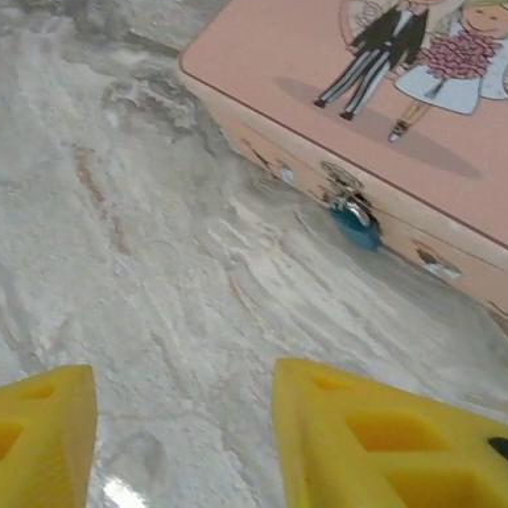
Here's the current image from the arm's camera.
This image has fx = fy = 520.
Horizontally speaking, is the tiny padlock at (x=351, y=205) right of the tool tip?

Yes

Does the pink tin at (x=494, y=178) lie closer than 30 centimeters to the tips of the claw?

Yes

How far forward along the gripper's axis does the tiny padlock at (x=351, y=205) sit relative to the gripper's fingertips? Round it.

6 inches

